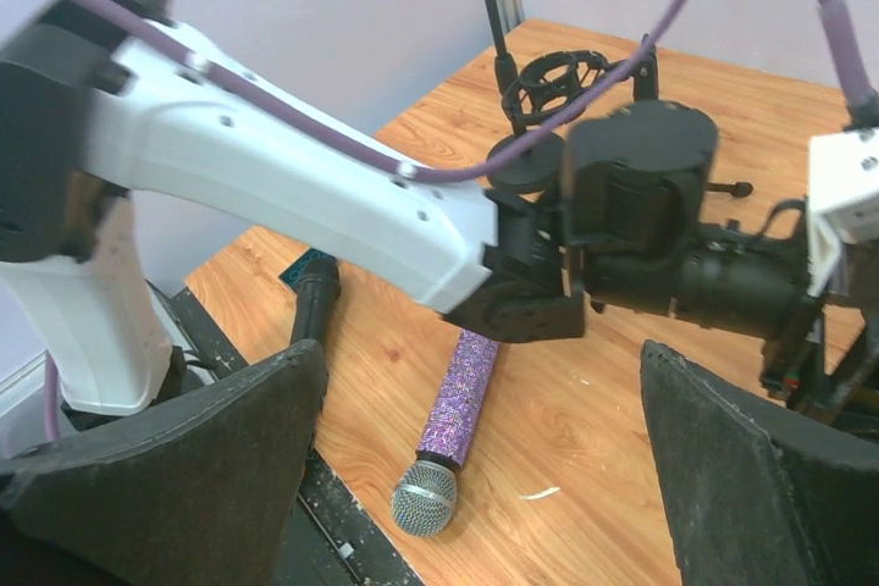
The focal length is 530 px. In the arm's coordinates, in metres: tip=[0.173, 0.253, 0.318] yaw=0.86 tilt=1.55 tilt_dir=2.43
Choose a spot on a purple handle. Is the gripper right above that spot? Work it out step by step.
Purple handle: at (447, 436)
Going straight down, the gripper lands at: (588, 570)
Error right in the picture ≈ -0.101 m
Error up in the picture ≈ 0.096 m
Picture right, in the arm's axes = (cos(yaw), sin(yaw)) = (cos(0.86), sin(0.86)) = (0.652, 0.758)
Picture up, in the arm's axes = (-sin(yaw), cos(yaw)) = (-0.758, 0.652)
Move = error right * picture right + error up * picture up = -0.101 * (0.652, 0.758) + 0.096 * (-0.758, 0.652) = (-0.139, -0.014) m
New position = tip + move = (0.173, 0.253) + (-0.139, -0.014) = (0.034, 0.239) m
Length of the move = sqrt((-0.139)^2 + (-0.014)^2) = 0.140 m
Lined up (within 0.02 m)? 0.140 >= 0.02, so no
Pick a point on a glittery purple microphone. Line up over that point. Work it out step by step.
Glittery purple microphone: at (425, 491)
Going straight down, the gripper lands at: (588, 570)
Error right in the picture ≈ -0.113 m
Error up in the picture ≈ 0.050 m
Picture right, in the arm's axes = (cos(yaw), sin(yaw)) = (cos(0.86), sin(0.86)) = (0.652, 0.758)
Picture up, in the arm's axes = (-sin(yaw), cos(yaw)) = (-0.758, 0.652)
Move = error right * picture right + error up * picture up = -0.113 * (0.652, 0.758) + 0.050 * (-0.758, 0.652) = (-0.112, -0.053) m
New position = tip + move = (0.173, 0.253) + (-0.112, -0.053) = (0.061, 0.200) m
Length of the move = sqrt((-0.112)^2 + (-0.053)^2) = 0.124 m
Lined up before moving (within 0.02 m)? 0.124 >= 0.02, so no
